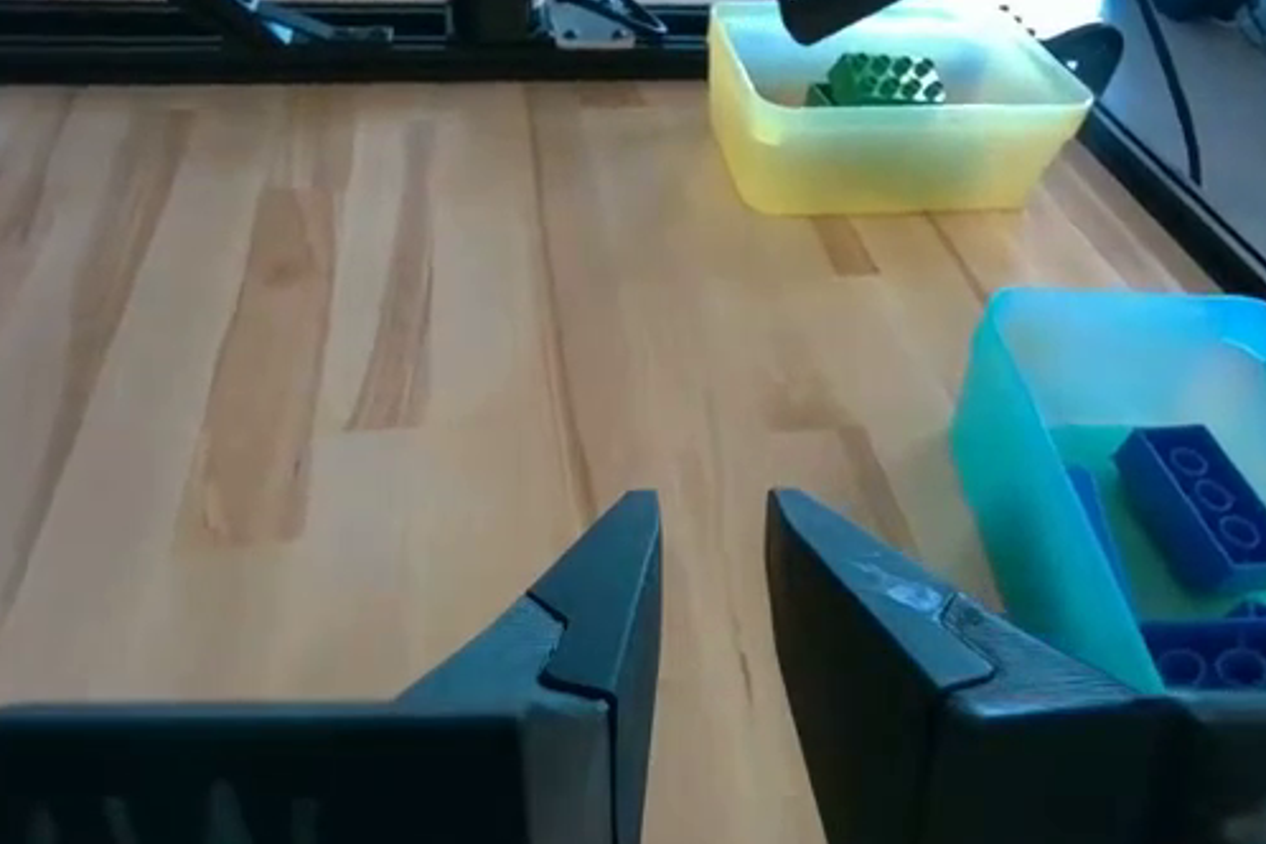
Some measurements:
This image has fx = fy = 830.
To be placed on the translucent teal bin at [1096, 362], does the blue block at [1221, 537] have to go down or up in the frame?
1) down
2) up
2
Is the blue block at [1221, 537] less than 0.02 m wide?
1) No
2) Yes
1
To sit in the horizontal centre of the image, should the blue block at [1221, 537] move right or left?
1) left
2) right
1
